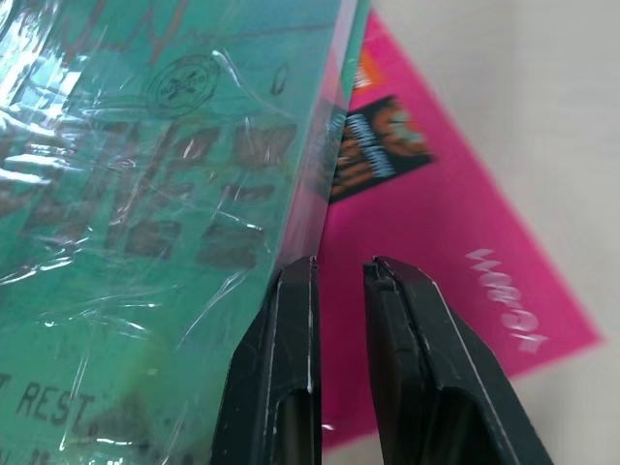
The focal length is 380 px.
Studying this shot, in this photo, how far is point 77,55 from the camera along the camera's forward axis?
14.6 centimetres

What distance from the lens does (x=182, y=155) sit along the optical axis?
118 mm

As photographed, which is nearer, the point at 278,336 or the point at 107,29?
the point at 278,336

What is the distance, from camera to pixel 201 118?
121mm

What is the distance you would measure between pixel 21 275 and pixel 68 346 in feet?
0.110

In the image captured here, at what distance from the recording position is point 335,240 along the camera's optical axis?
0.131 m

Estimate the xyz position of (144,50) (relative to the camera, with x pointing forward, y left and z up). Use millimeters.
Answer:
(139, 59, 67)

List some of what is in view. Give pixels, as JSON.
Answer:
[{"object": "pink book", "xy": [436, 242]}]

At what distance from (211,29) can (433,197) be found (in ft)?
0.320

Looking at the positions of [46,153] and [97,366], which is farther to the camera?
[46,153]

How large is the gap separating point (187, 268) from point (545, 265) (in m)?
0.099

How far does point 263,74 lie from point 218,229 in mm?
53

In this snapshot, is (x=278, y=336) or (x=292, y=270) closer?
(x=278, y=336)

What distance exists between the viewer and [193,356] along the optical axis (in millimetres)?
94

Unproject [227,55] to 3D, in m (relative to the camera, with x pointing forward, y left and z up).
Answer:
(0.128, 0.026, 0.059)

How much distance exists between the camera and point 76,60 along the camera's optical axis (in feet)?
0.478

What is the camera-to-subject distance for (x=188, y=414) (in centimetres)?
8.8

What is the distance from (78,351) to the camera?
0.102 m
